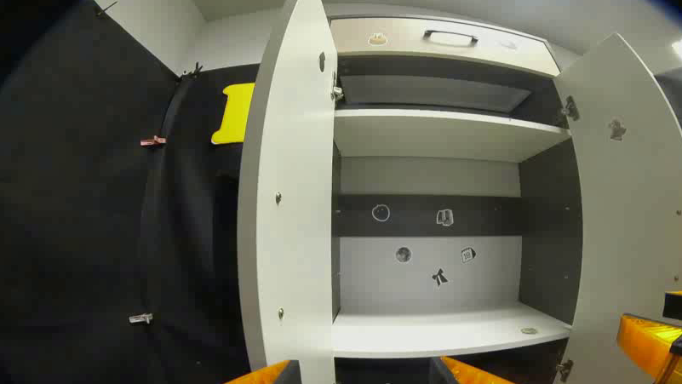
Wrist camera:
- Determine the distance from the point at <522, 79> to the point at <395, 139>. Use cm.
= 36
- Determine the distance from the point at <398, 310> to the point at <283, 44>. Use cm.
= 63
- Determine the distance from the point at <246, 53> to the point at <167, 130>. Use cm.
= 54
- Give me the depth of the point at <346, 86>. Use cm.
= 64
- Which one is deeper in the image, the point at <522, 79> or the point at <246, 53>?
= point at <246, 53>
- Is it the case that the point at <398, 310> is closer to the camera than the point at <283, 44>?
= No.
